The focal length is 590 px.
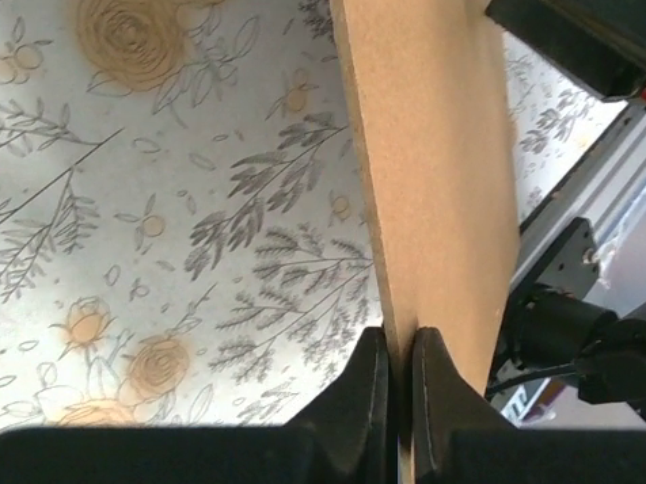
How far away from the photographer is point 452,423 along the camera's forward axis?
0.080m

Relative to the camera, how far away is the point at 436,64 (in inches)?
6.81

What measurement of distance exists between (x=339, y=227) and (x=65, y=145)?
0.137 meters

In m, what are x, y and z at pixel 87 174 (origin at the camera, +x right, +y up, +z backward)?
(-0.089, 0.026, -0.242)

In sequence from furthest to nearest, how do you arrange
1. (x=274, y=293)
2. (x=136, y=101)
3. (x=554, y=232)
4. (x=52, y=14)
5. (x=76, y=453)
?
1. (x=554, y=232)
2. (x=274, y=293)
3. (x=136, y=101)
4. (x=52, y=14)
5. (x=76, y=453)

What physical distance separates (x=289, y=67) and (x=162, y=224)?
0.094 meters

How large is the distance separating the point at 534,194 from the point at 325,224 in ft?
0.627

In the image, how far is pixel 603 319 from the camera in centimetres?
38.1

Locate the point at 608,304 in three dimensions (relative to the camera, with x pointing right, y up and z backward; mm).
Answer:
(275, -60, -526)

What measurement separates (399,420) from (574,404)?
0.501 metres

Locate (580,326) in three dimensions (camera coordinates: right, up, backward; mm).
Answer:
(177, -58, -380)

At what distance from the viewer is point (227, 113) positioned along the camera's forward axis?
0.270 metres

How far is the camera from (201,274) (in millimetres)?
278

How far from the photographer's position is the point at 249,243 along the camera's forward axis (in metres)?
0.289

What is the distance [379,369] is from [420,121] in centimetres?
7.1

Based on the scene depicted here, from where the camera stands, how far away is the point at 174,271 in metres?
0.270

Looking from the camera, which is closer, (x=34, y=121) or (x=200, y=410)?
(x=34, y=121)

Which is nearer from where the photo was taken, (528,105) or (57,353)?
(57,353)

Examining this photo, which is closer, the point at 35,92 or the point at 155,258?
the point at 35,92

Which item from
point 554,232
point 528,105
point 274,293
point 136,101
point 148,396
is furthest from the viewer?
point 554,232

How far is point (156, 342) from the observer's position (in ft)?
0.894

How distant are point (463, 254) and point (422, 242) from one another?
5.3cm

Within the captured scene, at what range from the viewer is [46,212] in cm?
23.7
